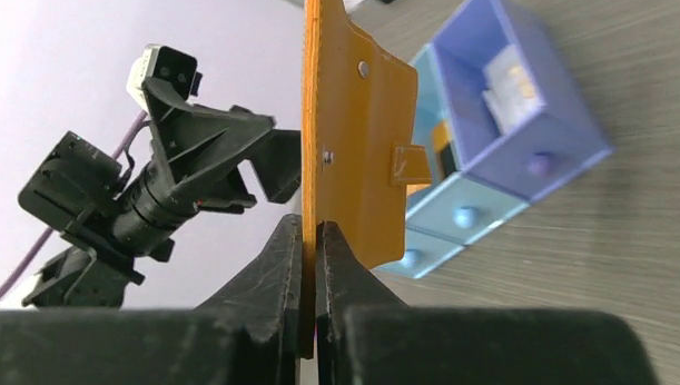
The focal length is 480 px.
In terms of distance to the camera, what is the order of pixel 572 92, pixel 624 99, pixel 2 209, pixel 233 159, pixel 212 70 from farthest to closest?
pixel 212 70
pixel 2 209
pixel 572 92
pixel 624 99
pixel 233 159

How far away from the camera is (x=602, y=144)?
0.339m

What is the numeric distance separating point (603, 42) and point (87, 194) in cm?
41.9

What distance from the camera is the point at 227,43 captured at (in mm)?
854

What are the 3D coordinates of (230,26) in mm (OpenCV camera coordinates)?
(-199, -303, 855)

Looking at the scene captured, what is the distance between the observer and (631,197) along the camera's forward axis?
32.0 cm

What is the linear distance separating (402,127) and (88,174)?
288mm

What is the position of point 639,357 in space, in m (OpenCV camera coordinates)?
(0.021, 0.011, 0.034)

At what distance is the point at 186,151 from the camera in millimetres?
329

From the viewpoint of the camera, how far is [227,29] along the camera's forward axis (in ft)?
2.798

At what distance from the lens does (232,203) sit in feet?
1.211

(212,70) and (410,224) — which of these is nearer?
(410,224)

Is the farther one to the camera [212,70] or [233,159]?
[212,70]

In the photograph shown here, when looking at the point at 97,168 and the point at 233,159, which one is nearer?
the point at 233,159

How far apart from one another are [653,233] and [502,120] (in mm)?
151

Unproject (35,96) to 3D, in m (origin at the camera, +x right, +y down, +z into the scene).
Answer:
(-0.477, -0.150, 0.723)

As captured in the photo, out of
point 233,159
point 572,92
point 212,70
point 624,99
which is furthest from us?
point 212,70

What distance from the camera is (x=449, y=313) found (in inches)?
1.39

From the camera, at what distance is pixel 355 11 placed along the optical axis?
0.871 metres

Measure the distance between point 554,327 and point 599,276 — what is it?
0.330 meters

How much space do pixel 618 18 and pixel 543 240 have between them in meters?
0.180

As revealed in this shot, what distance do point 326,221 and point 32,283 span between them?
38.2cm

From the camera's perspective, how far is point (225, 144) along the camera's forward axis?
321 millimetres
